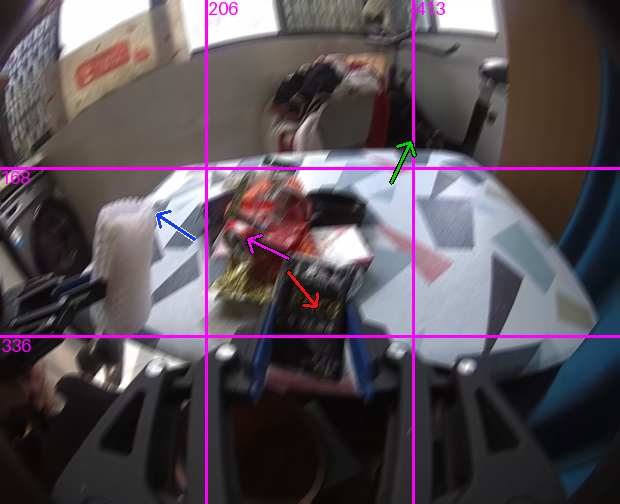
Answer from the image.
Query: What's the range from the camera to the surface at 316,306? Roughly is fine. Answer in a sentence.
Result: From the lens, the surface at 316,306 is about 12 cm away.
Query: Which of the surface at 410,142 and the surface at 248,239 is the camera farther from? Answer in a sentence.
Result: Comparing the surface at 248,239 and the surface at 410,142, the more distant object is the surface at 410,142.
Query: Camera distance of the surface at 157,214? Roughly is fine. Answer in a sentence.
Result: The surface at 157,214 appears at a camera distance of 50 cm.
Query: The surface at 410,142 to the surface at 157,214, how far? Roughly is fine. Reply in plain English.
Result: Straight-line distance, the surface at 410,142 to the surface at 157,214: 120 cm.
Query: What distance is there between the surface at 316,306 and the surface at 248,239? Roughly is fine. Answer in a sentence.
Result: Measured in 3D, the distance from the surface at 316,306 to the surface at 248,239 is 14 cm.
